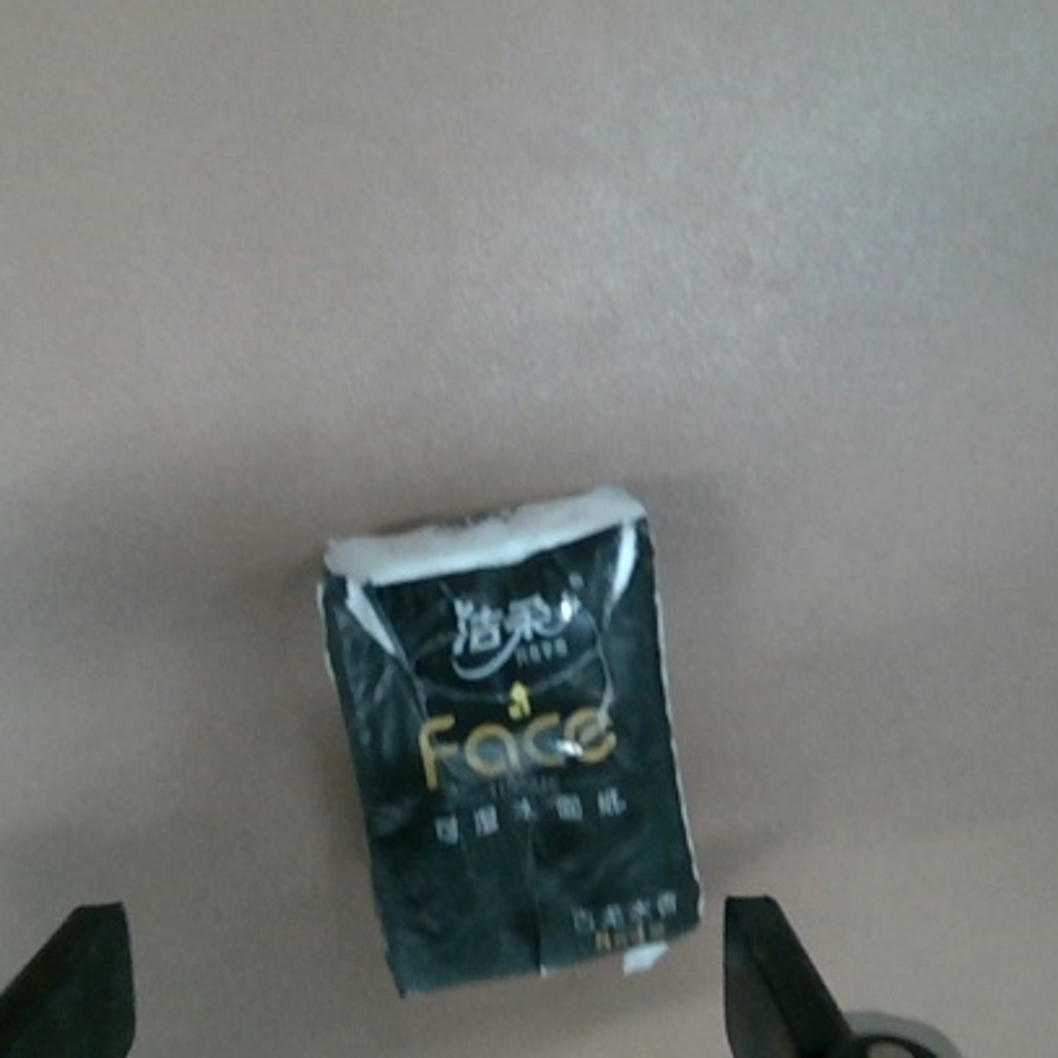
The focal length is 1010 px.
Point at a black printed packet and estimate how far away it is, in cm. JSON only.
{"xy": [492, 640], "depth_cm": 15.1}
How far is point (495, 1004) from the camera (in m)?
0.193
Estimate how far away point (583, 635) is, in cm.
15.2
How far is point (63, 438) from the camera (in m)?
0.177
